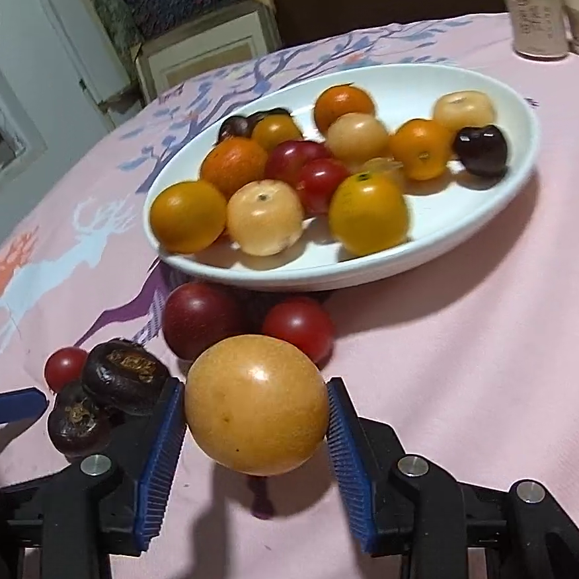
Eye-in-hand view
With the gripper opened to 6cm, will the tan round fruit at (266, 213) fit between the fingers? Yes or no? yes
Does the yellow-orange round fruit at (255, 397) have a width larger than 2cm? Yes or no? yes
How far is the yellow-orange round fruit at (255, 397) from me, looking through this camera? approx. 10.4cm
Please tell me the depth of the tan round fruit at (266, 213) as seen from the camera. approx. 19.7cm
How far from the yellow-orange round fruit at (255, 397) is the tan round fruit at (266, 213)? approx. 11.3cm
